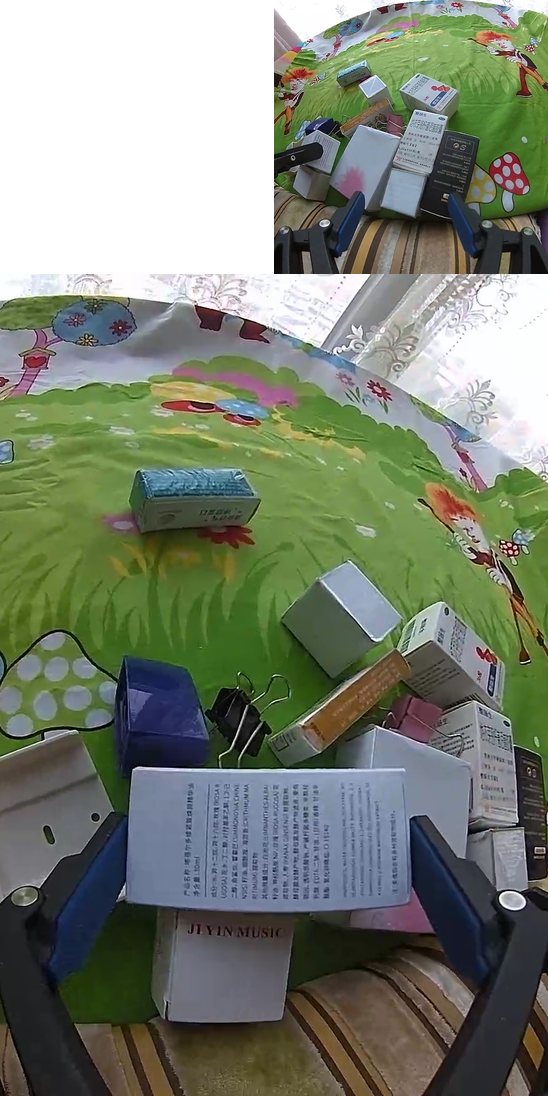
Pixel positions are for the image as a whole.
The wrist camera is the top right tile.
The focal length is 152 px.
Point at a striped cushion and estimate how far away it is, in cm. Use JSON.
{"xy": [404, 259], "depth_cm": 10.6}
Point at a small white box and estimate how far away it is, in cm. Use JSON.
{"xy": [403, 193], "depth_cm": 13.5}
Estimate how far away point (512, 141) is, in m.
0.166
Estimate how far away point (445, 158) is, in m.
0.143
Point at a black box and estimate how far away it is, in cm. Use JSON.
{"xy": [452, 167], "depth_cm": 13.8}
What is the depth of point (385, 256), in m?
0.109
